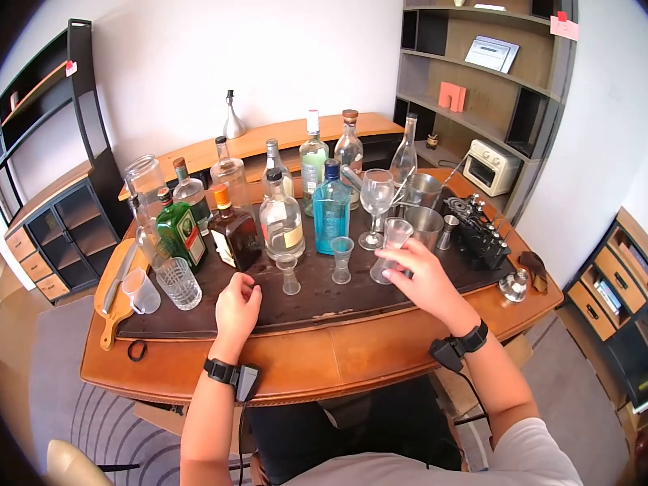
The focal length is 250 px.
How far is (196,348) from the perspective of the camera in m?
0.422

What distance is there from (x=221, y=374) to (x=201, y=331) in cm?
16.9

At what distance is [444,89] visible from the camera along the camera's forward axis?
128.2 cm

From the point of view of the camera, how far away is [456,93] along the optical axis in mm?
1239

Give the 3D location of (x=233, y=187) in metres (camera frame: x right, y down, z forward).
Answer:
(-0.251, -0.152, 0.646)

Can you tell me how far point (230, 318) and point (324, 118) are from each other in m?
1.135

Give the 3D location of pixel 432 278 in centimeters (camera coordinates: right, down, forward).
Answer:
(15.7, 5.2, 33.6)

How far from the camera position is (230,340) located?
374 mm

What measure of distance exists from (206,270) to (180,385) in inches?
11.50

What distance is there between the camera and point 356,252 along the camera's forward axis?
0.624 meters

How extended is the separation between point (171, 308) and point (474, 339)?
2.074 ft

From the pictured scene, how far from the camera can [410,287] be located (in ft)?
1.190

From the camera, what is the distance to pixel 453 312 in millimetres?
327

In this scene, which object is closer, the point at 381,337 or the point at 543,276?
the point at 381,337

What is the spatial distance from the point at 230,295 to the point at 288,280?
5.83 inches

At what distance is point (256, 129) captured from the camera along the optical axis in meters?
1.410

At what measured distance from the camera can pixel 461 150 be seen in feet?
5.389

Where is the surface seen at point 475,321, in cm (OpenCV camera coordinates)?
(23.2, 12.3, 32.0)

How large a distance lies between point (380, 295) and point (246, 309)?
0.944 ft
